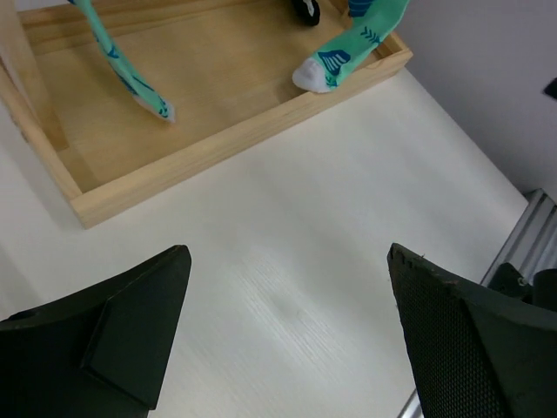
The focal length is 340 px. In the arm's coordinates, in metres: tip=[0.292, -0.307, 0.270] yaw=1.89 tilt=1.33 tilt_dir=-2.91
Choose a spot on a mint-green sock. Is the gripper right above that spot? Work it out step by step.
Mint-green sock: pixel (322, 73)
Going straight down, the gripper lands at: (210, 322)
Error right in the image ≈ 0.113 m
Error up in the image ≈ 0.323 m
Image right, in the arm's axes = (cos(yaw), sin(yaw)) = (cos(1.89), sin(1.89)) = (-0.314, 0.949)
Image up, in the arm's axes = (-sin(yaw), cos(yaw)) = (-0.949, -0.314)
Move = error right × image right + error up × image up = 0.113 × (-0.314, 0.949) + 0.323 × (-0.949, -0.314) = (-0.342, 0.006) m
Target = tip + move = (0.292, -0.307) + (-0.342, 0.006) = (-0.050, -0.301) m
Distance to move = √((-0.342)² + 0.006²) = 0.342 m
Lined up (within 0.02 m)? 0.342 ≥ 0.02, so no
